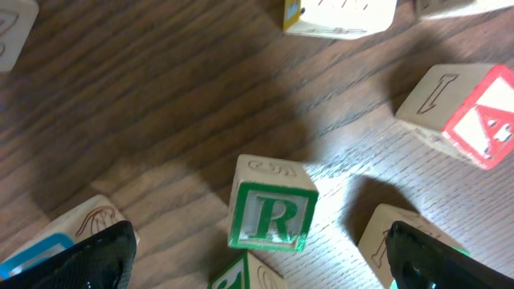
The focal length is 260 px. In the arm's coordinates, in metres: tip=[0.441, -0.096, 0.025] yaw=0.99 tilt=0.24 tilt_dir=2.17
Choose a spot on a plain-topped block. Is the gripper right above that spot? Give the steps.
Plain-topped block: at (388, 213)
Spot straight below the gripper: (255, 233)
Offset right in the image ≈ 0.067 m
Offset up in the image ≈ -0.006 m (measured in the arm's xy plane; from this camera angle, the point appears above the landing spot)
Image right, in the arm's axes = (cos(yaw), sin(yaw)) = (cos(0.99), sin(0.99)) = (0.549, 0.836)
Image up, in the arm's axes = (-sin(yaw), cos(yaw)) = (-0.836, 0.549)
Move = offset right × image right + offset up × image up = 0.067 × (0.549, 0.836) + (-0.006) × (-0.836, 0.549) = (0.042, 0.053) m
Target = tip + move = (0.441, -0.096) + (0.042, 0.053) = (0.483, -0.043) m
Distance to move = √(0.042² + 0.053²) = 0.068 m
Lined up (within 0.02 m)? 0.068 ≥ 0.02, so no
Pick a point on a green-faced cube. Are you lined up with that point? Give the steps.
Green-faced cube: at (249, 275)
Spot straight below the gripper: (255, 233)
Offset right in the image ≈ -0.001 m
Offset up in the image ≈ -0.029 m
Image right, in the arm's axes = (cos(yaw), sin(yaw)) = (cos(0.99), sin(0.99)) = (0.549, 0.836)
Image up, in the arm's axes = (-sin(yaw), cos(yaw)) = (-0.836, 0.549)
Move = offset right × image right + offset up × image up = -0.001 × (0.549, 0.836) + (-0.029) × (-0.836, 0.549) = (0.024, -0.017) m
Target = tip + move = (0.441, -0.096) + (0.024, -0.017) = (0.465, -0.113) m
Distance to move = √(0.024² + (-0.017)²) = 0.029 m
Lined up (within 0.02 m)? 0.029 ≥ 0.02, so no
